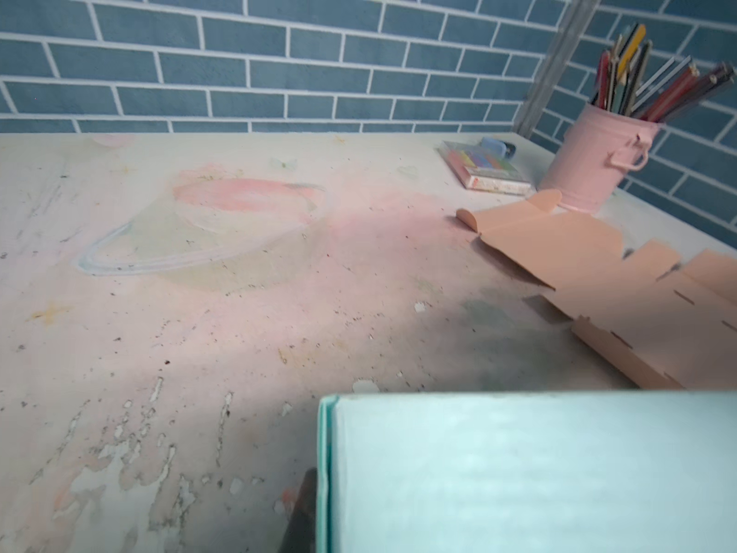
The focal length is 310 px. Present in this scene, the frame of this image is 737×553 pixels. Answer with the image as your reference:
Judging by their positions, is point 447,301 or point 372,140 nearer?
point 447,301

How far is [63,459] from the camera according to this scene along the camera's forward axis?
0.14 m

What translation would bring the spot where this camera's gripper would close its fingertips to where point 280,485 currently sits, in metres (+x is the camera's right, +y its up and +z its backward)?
(-0.035, -0.049, -0.068)

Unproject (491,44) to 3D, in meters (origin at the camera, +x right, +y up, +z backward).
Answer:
(0.232, 0.420, -0.679)

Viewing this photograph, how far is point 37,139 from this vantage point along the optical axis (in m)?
0.36

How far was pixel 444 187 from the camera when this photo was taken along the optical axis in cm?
49.2

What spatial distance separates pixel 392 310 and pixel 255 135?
39.1 centimetres

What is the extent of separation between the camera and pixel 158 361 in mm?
191

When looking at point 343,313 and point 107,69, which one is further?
point 107,69

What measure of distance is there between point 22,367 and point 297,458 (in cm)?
18.4

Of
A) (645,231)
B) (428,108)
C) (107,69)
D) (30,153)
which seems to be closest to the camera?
(30,153)

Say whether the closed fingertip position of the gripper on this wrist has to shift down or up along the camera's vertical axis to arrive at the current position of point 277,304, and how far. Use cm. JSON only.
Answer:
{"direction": "up", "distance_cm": 3.5}

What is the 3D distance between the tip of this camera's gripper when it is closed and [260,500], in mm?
92

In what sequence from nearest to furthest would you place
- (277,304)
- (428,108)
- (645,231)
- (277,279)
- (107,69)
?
(277,304), (277,279), (107,69), (645,231), (428,108)

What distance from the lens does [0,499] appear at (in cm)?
12.1

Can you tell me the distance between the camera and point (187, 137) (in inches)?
17.76

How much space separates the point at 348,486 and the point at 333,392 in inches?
4.99

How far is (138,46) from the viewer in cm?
41.3

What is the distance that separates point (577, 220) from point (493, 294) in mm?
239

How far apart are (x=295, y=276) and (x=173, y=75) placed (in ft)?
1.29

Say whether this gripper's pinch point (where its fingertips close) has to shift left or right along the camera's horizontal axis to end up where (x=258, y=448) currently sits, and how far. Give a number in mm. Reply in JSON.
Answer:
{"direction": "left", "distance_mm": 51}

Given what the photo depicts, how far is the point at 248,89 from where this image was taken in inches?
20.04

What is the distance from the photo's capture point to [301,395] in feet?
0.65

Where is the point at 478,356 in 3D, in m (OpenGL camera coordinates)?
(0.087, -0.062, -0.260)

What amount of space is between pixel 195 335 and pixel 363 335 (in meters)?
0.13

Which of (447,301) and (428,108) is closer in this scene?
(447,301)

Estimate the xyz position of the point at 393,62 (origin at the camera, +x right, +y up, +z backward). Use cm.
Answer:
(3.9, 35.7, -60.1)
